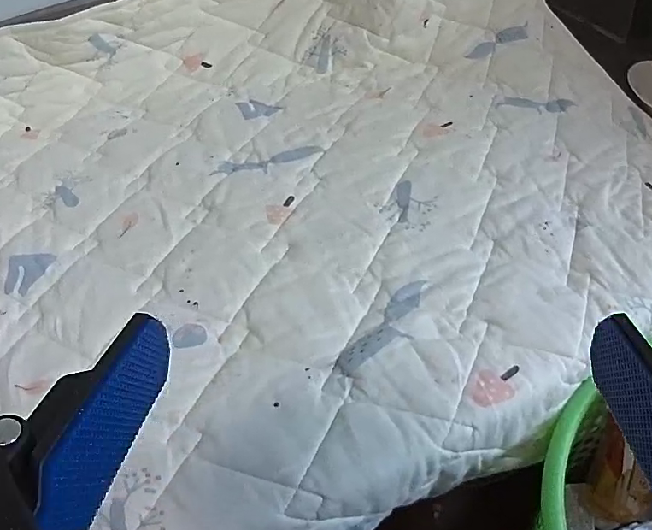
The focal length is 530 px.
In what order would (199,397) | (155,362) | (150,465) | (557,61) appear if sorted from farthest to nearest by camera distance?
1. (557,61)
2. (199,397)
3. (150,465)
4. (155,362)

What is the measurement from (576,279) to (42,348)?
38.0 cm

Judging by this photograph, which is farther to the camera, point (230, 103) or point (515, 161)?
point (230, 103)

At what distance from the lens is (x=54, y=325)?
1.118 ft

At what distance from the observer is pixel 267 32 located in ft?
1.85

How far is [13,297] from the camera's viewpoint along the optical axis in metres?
0.36

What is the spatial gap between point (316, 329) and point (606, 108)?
0.40 metres

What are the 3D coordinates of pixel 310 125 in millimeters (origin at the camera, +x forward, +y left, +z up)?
(498, 16, 134)

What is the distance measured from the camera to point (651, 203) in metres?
0.40

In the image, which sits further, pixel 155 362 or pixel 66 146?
pixel 66 146

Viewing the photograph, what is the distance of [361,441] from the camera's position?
28.7cm

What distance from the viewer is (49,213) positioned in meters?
0.42

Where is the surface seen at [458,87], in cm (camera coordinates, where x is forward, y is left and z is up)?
(53.5, -14.3, 19.1)

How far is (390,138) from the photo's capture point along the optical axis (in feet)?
1.57

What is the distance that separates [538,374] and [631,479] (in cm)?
13.3

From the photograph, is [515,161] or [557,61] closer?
[515,161]

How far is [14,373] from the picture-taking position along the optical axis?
31.2 cm

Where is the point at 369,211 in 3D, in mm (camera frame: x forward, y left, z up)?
(412, -34, 42)

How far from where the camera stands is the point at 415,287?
0.36 meters

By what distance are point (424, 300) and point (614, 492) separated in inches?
8.75

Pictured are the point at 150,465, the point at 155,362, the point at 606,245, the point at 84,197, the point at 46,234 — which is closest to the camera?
the point at 155,362

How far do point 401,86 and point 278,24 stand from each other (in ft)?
0.54

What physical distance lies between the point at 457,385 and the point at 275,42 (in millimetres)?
439
